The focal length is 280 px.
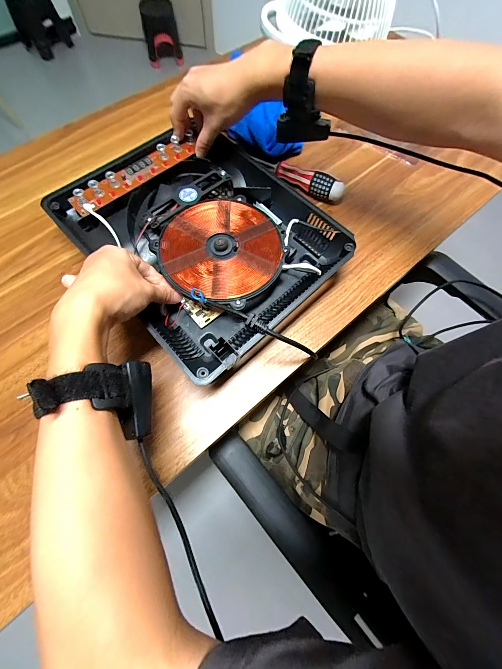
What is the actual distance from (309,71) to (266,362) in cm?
33.3

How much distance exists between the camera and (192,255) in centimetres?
35.4

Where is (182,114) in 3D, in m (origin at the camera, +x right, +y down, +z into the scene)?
(-0.097, -0.309, 0.395)

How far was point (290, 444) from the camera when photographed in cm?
48.7

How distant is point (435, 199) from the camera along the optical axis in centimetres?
46.9

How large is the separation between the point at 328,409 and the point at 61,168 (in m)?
0.63

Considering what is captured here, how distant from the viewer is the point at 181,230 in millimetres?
364

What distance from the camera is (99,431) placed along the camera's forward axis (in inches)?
7.44

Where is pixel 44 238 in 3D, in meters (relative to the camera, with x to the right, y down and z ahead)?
(-0.309, -0.144, 0.422)

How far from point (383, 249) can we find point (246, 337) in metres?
0.26

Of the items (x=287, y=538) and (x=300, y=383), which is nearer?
(x=287, y=538)

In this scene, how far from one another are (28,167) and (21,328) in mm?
316

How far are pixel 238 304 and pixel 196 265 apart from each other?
2.96 inches

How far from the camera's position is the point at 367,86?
0.967 ft

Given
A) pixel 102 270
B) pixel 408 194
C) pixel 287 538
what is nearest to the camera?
pixel 102 270

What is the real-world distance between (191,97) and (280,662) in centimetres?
53.4

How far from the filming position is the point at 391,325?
0.55 metres

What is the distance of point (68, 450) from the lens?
0.17 meters

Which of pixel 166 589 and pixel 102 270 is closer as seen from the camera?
pixel 166 589

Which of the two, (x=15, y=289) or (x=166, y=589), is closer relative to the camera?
(x=166, y=589)

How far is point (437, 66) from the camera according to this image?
263 millimetres

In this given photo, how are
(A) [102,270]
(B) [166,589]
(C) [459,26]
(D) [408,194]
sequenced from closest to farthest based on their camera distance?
(B) [166,589], (A) [102,270], (D) [408,194], (C) [459,26]

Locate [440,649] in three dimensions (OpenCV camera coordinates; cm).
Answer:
(10.6, 17.7, 15.8)
